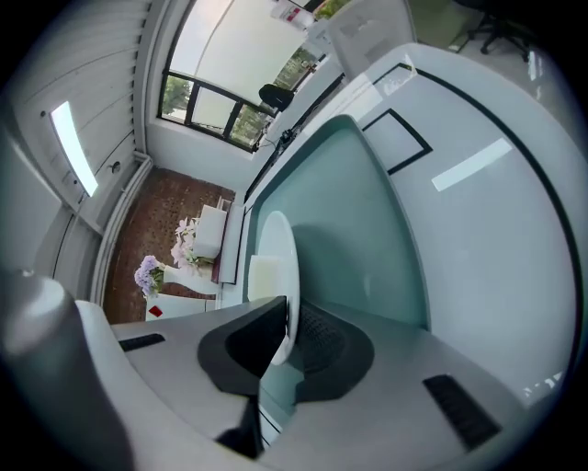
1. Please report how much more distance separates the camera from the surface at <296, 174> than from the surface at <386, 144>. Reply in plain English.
The difference in camera distance, the surface at <296, 174> minus the surface at <386, 144>, is 10.6 cm.
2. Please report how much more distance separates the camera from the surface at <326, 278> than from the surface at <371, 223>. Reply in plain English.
The difference in camera distance, the surface at <326, 278> minus the surface at <371, 223>, is 2.4 cm.
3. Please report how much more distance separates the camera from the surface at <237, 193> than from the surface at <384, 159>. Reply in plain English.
The difference in camera distance, the surface at <237, 193> minus the surface at <384, 159>, is 334.8 cm.
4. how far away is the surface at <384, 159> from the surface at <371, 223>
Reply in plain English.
The straight-line distance between the surface at <371, 223> and the surface at <384, 159> is 5.7 cm.
